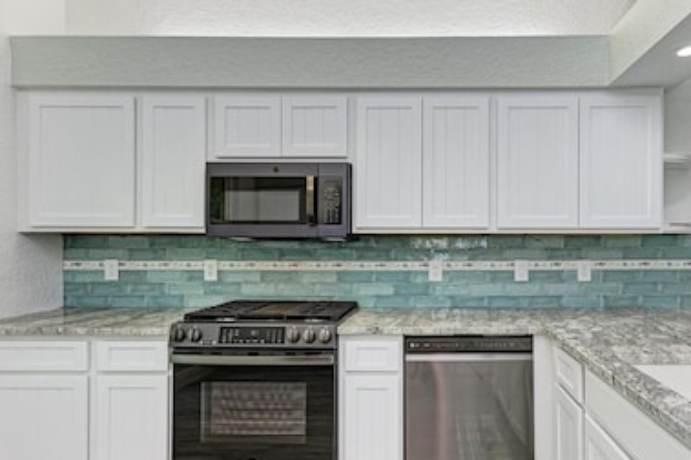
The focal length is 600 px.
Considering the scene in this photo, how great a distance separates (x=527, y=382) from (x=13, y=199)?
9.26 feet

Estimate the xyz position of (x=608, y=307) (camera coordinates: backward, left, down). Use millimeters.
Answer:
(-3312, -1539, 454)

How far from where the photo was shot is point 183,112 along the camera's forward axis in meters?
3.37

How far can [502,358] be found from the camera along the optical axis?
2694 millimetres

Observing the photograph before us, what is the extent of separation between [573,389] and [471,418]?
0.63m

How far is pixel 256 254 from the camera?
3631 millimetres

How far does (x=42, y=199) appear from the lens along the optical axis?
3444 millimetres

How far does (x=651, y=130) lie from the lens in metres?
3.00

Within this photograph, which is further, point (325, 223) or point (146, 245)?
point (146, 245)

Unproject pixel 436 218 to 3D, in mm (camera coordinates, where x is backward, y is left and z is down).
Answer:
(-3178, -499, -63)

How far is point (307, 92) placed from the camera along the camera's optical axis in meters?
3.28

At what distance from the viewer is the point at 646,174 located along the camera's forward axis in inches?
119

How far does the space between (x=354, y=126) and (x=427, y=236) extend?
30.2 inches

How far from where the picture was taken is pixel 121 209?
134 inches

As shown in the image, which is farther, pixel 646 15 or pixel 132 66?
pixel 132 66

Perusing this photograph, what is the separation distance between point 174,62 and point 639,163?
253 centimetres

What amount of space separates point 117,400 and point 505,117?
2375 mm

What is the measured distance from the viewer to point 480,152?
10.3 ft

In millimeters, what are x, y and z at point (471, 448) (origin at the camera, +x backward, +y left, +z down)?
(-2713, -591, 1019)

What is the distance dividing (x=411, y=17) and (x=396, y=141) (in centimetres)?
88

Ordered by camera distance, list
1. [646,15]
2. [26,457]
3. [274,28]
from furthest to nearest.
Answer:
[274,28]
[26,457]
[646,15]

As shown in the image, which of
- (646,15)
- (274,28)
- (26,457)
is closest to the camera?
(646,15)

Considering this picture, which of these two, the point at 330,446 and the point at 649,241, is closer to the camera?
the point at 330,446
